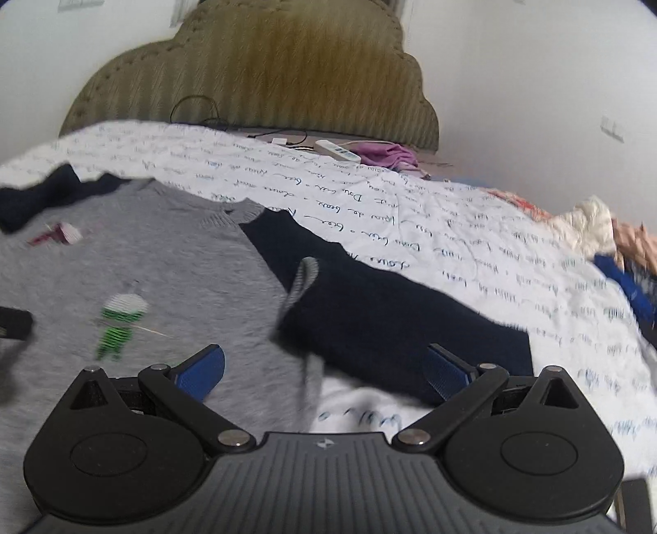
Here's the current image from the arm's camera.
Not the pixel distance, the real one: how far is pixel 513,151 from pixel 524,330? Use inches. Return JSON.
Answer:
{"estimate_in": 74.2}
Depth estimate for the navy sleeve at 390,312, please. Use inches. Return JSON.
Answer:
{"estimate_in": 9.0}
